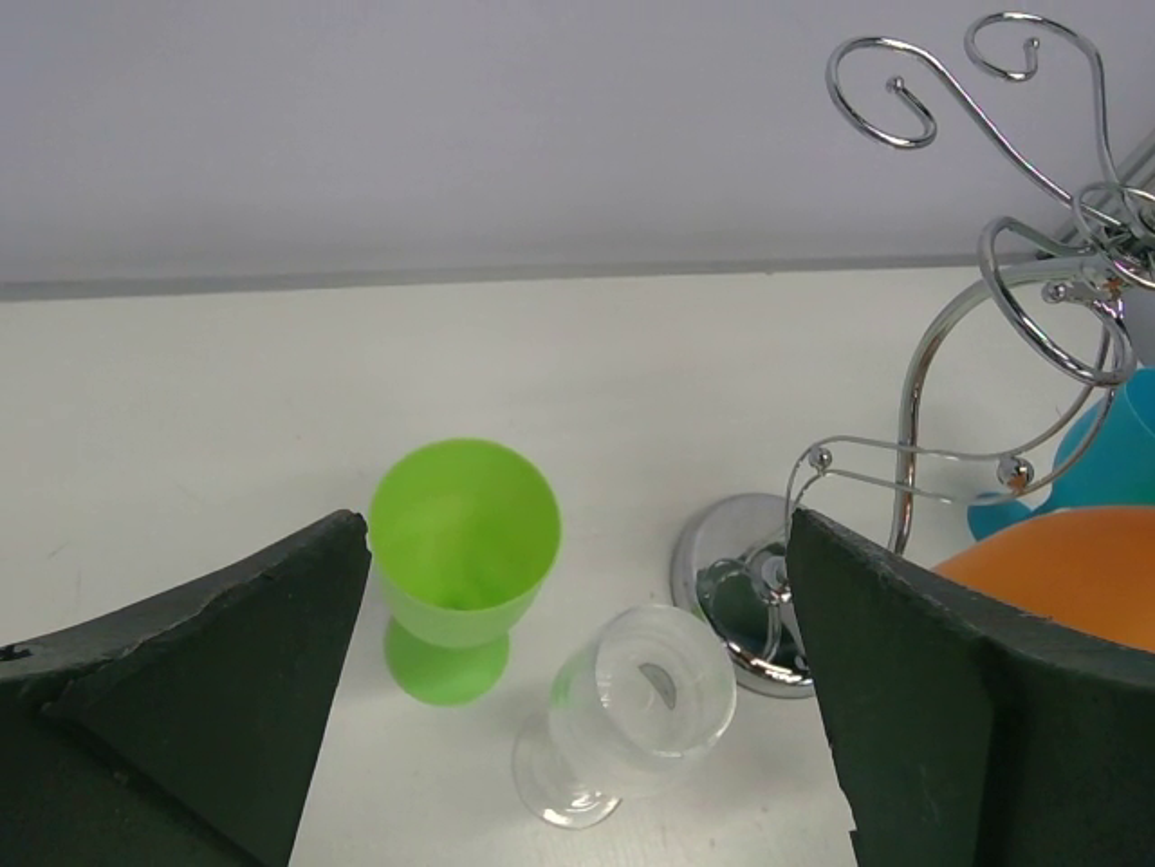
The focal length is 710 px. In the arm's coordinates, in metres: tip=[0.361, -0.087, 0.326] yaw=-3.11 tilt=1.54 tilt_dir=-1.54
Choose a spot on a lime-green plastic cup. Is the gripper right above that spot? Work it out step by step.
Lime-green plastic cup: at (462, 515)
Where the gripper would land: (463, 807)
Error right in the image ~ -0.022 m
Error up in the image ~ 0.114 m
Image right, in the arm's axes = (cos(yaw), sin(yaw)) = (cos(-3.11), sin(-3.11)) = (-1.000, -0.032)
Image up, in the arm's axes = (-sin(yaw), cos(yaw)) = (0.032, -1.000)
Move = error right * image right + error up * image up = -0.022 * (-1.000, -0.032) + 0.114 * (0.032, -1.000) = (0.026, -0.113) m
Goal = tip + move = (0.361, -0.087) + (0.026, -0.113) = (0.387, -0.200) m
Distance to move = sqrt(0.026**2 + (-0.113)**2) = 0.116 m
Lined up (within 0.02 m)? 0.116 >= 0.02, so no
